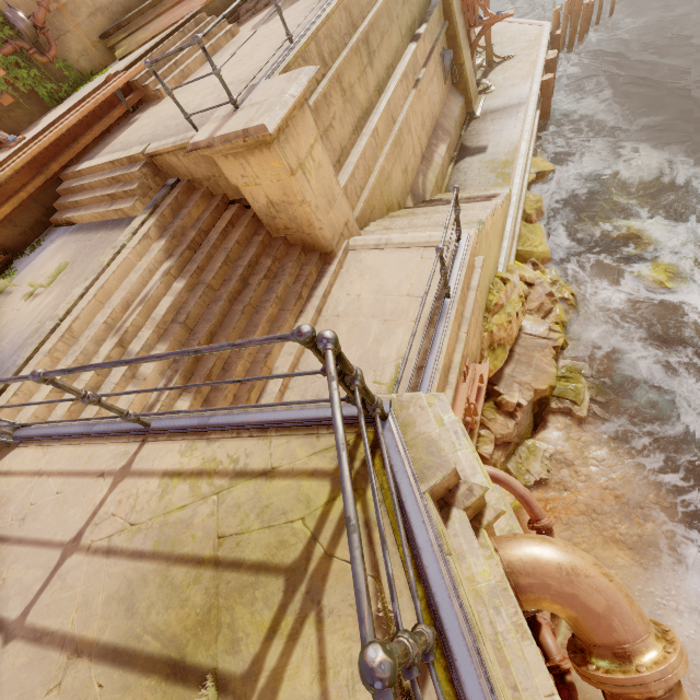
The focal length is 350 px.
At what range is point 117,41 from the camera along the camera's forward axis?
9.41 m

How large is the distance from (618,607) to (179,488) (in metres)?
3.27

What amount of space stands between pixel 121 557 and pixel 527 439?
25.6 ft

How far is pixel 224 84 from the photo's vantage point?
4770 mm

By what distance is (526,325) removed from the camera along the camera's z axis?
28.9 feet

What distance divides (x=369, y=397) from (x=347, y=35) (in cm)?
836

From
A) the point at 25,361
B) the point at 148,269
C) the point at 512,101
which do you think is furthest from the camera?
the point at 512,101

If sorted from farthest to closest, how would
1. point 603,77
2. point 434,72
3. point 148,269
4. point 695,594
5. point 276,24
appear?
point 603,77 > point 434,72 > point 276,24 > point 695,594 > point 148,269

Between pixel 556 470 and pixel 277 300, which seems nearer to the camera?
pixel 277 300

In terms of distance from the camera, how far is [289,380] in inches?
211

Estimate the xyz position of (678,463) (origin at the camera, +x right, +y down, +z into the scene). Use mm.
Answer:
(6827, 2351, 7270)

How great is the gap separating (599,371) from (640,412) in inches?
47.0

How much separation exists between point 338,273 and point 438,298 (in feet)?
6.51

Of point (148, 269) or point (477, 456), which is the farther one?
point (148, 269)

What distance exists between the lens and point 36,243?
741cm

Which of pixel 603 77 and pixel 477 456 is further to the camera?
pixel 603 77

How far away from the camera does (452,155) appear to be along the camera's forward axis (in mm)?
12531

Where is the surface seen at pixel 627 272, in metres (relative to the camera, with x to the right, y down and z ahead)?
(7.83, -2.18, 9.88)

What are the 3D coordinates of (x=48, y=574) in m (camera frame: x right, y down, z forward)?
(-2.32, 1.73, 2.69)

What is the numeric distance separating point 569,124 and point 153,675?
2044cm

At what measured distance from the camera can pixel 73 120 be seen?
705 centimetres

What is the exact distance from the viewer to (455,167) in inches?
485

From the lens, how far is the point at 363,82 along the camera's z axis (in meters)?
7.84
